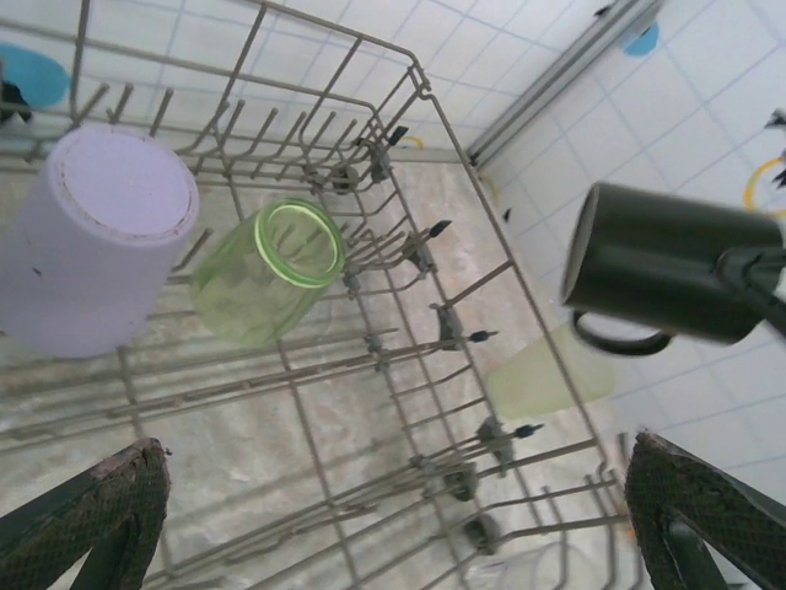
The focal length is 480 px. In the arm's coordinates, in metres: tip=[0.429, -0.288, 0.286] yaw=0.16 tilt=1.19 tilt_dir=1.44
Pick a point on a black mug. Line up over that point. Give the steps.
Black mug: pixel (645, 251)
Going straight down, the gripper lands at: (128, 577)
Gap right in the image ≈ 0.166 m
Gap up in the image ≈ 0.139 m
Image right, in the arm's axes = (cos(yaw), sin(yaw)) = (cos(0.16), sin(0.16)) = (0.987, 0.159)
Image up, in the arm's axes = (-sin(yaw), cos(yaw)) = (-0.159, 0.987)
Move = gap right × image right + gap up × image up = 0.166 × (0.987, 0.159) + 0.139 × (-0.159, 0.987) = (0.142, 0.164) m
Goal = tip + move = (0.429, -0.288) + (0.142, 0.164) = (0.571, -0.124) m
Length of the move = √(0.142² + 0.164²) = 0.217 m
Lined up already (within 0.02 m)? 0.217 ≥ 0.02, so no
